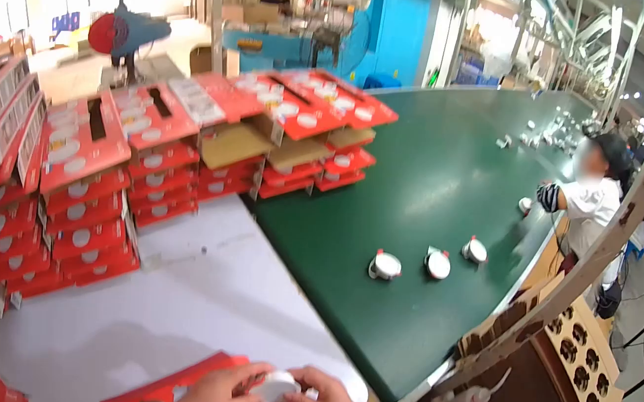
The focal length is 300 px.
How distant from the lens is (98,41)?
1038mm

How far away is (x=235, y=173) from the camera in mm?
869

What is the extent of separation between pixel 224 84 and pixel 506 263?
3.663 ft

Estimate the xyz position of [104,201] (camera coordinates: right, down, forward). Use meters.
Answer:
(-0.433, 0.002, 0.493)

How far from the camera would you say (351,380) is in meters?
0.555

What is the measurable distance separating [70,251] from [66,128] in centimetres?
27.7

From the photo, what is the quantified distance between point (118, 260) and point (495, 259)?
1.108 m

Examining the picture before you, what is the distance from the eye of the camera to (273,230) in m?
0.849

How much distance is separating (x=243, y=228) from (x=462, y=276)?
26.21 inches

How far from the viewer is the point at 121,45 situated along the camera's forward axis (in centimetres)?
112.4

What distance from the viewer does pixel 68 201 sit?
17.21 inches

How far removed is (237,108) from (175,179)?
0.246 meters

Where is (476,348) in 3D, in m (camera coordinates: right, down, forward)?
(0.365, 0.326, 0.565)

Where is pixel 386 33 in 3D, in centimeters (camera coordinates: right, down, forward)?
(85.3, -198.4, 318.2)

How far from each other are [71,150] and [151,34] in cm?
115.3

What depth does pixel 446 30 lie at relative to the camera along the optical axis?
12.255ft

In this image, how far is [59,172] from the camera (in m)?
0.368

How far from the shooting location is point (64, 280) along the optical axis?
0.501m
